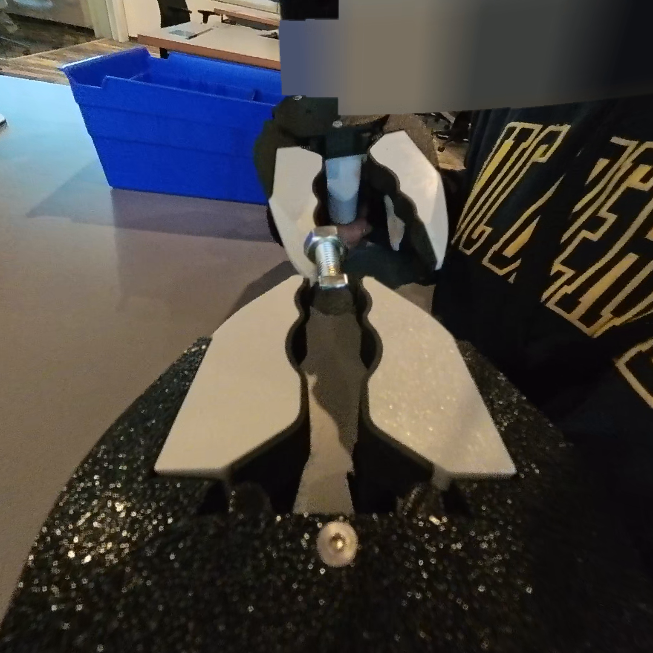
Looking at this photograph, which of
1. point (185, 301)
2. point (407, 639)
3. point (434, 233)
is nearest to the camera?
point (407, 639)

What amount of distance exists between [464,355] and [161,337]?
0.189m

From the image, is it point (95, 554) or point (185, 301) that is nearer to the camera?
point (95, 554)

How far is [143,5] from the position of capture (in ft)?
15.357

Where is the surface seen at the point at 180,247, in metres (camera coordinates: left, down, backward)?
(0.125, -0.069, -0.292)

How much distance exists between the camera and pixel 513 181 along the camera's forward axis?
0.660ft

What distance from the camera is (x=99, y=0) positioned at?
14.390 ft

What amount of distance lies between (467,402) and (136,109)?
35.9cm

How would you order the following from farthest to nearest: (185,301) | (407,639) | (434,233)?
(185,301) → (434,233) → (407,639)

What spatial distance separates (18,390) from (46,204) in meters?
0.214

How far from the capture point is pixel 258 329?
0.099 m

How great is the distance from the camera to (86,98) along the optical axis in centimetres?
28.3

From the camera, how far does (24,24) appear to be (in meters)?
4.113

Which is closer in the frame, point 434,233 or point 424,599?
point 424,599

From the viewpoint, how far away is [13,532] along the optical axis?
139mm

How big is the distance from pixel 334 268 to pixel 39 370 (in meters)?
0.175

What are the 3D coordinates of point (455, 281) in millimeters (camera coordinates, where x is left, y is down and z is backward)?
(-93, -33, -243)

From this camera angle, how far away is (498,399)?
0.256 ft

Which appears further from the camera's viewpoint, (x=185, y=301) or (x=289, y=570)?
(x=185, y=301)

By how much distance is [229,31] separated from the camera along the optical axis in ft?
7.066

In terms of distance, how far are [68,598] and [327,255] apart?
0.109 meters

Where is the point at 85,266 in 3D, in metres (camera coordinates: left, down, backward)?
(0.178, -0.046, -0.256)

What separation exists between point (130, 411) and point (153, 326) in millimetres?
165
